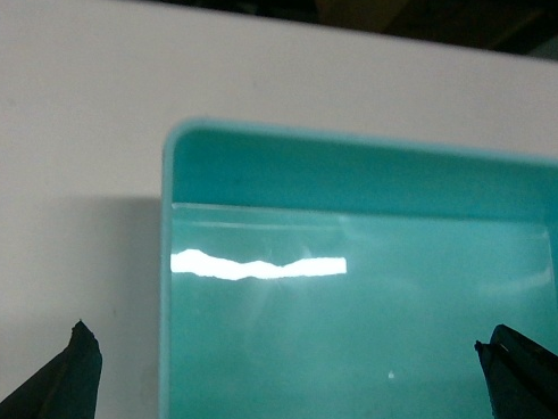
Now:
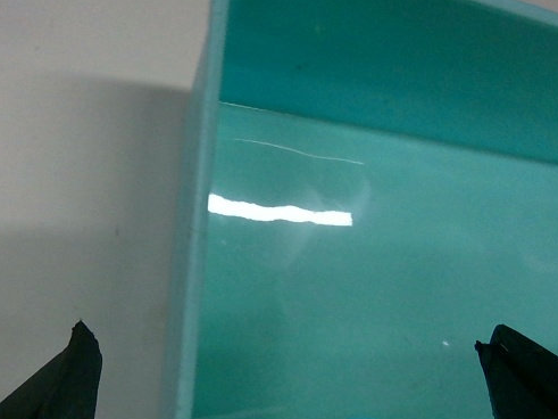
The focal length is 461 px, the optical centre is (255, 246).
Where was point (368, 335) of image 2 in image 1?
[324, 373]
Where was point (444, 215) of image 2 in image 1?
[376, 268]
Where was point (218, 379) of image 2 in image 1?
out of view
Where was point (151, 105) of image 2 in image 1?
[132, 211]
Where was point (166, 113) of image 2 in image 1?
[144, 216]
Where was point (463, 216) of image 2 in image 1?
[391, 267]
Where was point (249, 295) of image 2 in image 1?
[221, 350]
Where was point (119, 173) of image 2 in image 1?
[112, 266]
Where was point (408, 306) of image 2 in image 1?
[354, 346]
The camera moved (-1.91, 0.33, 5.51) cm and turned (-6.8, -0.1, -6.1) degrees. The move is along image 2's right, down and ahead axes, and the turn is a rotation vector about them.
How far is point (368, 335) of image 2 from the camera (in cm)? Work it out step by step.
In image 1: (324, 373)
Lens distortion: small
Without the rotation = (324, 373) rotated by (6.8, 0.1, 6.1) degrees = (312, 322)
Disparity in x = 312 - 368 = -56 px
Pixels from centre = 312 - 255 = 57 px
Depth = (focal length * move right - pixels from centre * move ahead) / disparity = (461 * (-1.91) - 57 * 5.51) / (-56) = (-880.51 - 314.07) / (-56) = -1194.58 / (-56) = 21.3 cm
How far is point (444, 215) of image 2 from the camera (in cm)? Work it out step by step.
In image 1: (376, 268)
Lens distortion: small
Without the rotation = (376, 268) rotated by (6.8, 0.1, 6.1) degrees = (377, 226)
Disparity in x = 377 - 444 = -67 px
Pixels from centre = 377 - 255 = 122 px
Depth = (focal length * move right - pixels from centre * move ahead) / disparity = (461 * (-1.91) - 122 * 5.51) / (-67) = (-880.51 - 672.22) / (-67) = -1552.73 / (-67) = 23.2 cm
